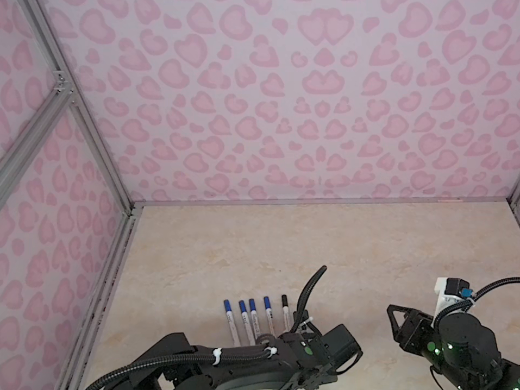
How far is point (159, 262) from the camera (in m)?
1.102
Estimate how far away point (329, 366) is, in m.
0.693
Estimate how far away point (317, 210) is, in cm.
121.9
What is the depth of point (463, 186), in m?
1.227
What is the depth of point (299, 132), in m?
1.085
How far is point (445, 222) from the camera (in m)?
1.195
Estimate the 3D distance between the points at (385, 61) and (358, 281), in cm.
53.5
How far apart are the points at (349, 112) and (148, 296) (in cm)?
69.4
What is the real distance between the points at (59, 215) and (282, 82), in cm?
61.6
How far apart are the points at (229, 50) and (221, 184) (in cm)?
40.8
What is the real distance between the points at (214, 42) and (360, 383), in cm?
82.0
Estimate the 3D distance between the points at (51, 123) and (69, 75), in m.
0.153
